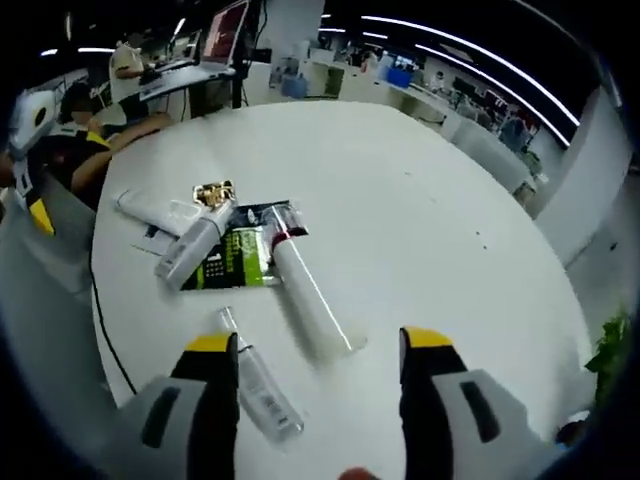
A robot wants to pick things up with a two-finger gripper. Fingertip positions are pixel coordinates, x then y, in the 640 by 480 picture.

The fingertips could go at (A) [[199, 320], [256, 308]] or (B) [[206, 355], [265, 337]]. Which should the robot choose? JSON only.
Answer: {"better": "A", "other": "slips"}

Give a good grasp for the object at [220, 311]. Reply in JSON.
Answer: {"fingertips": [[213, 330], [246, 319]]}

